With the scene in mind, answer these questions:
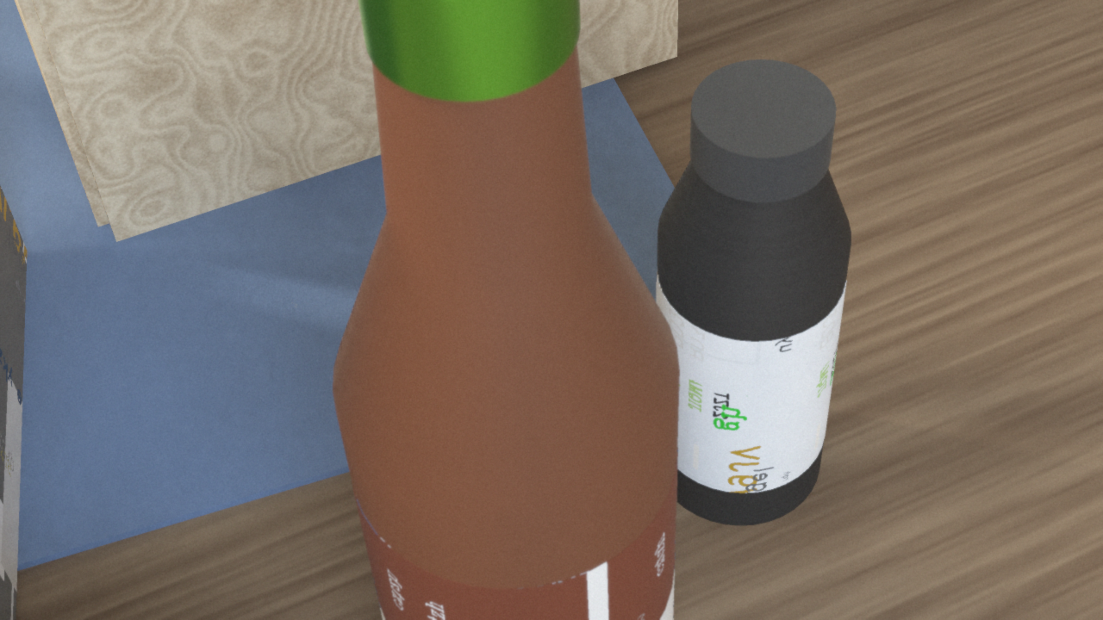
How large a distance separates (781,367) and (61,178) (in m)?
0.251

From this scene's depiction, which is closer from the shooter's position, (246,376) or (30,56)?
(246,376)

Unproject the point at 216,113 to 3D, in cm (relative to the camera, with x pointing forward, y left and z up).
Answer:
(48.4, 9.6, 5.6)

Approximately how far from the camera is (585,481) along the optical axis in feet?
0.897

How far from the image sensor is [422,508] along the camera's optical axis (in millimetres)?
277

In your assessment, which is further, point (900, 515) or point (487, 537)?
point (900, 515)

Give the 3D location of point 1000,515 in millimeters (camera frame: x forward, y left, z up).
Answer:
(432, -114, -52)

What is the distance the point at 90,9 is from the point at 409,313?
0.730 ft

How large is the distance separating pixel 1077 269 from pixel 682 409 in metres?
0.146

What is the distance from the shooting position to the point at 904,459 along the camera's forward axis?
1.456 feet

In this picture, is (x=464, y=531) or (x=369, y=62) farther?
(x=369, y=62)

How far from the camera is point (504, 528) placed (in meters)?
0.276

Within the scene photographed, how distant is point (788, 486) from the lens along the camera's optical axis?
424mm

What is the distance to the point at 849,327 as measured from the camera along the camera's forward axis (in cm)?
47.4

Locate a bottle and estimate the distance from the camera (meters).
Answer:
(754,290), 0.365 meters

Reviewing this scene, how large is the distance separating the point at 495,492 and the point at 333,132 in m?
0.258

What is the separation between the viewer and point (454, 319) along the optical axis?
256mm

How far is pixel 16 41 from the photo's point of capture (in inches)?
22.23
